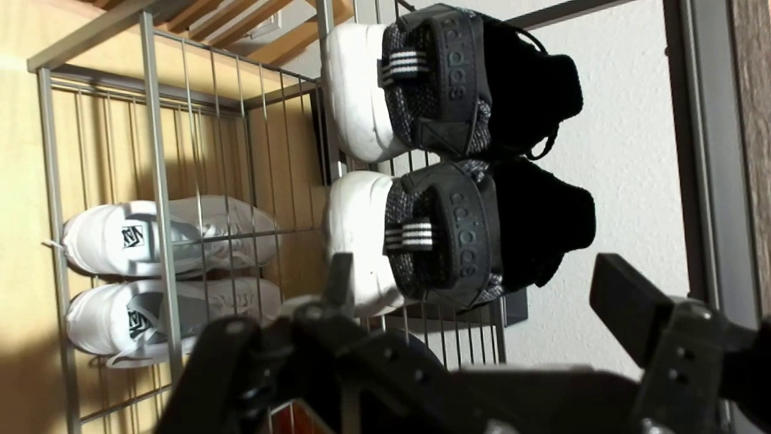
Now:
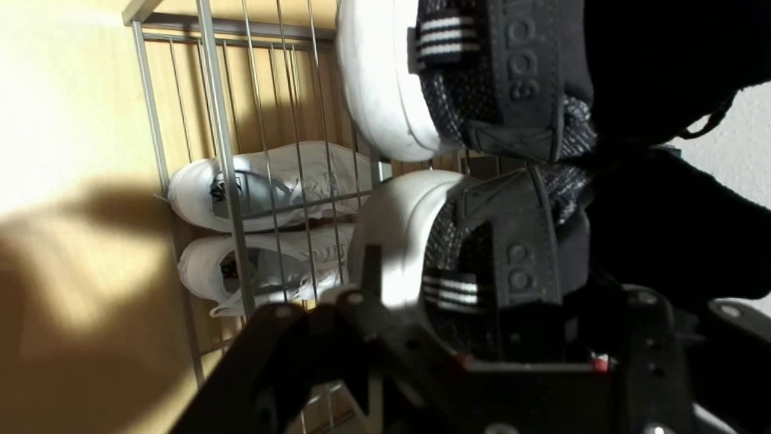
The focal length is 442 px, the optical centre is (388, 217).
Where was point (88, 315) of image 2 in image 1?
out of view
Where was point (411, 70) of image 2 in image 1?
[379, 85]
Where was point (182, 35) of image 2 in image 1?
[89, 87]
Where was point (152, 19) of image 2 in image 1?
[61, 69]
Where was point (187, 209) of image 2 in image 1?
[88, 253]
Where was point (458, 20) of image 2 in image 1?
[415, 53]
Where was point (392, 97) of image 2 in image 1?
[366, 103]
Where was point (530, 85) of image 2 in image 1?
[461, 89]
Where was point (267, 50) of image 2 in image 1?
[173, 111]
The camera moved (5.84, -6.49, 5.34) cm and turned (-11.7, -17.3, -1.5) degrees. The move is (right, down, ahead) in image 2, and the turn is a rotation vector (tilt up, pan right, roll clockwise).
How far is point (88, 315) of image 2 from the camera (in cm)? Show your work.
In image 1: out of view, so can't triangulate
Depth by eye ≈ 49.9 cm
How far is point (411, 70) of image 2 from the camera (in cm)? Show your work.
In image 1: (379, 85)
Lens distortion: small
Without the rotation = (379, 85) rotated by (11.7, 17.3, 1.5) degrees = (527, -29)
Shift in x = 527 − 411 = 116 px
Pixels from centre = 527 − 388 = 139 px
Depth = (focal length × move right − pixels from centre × move ahead) / shift = (442 × 5.84 − 139 × 5.34) / 116 = (2581.28 − 742.26) / 116 = 1839.02 / 116 = 15.9 cm
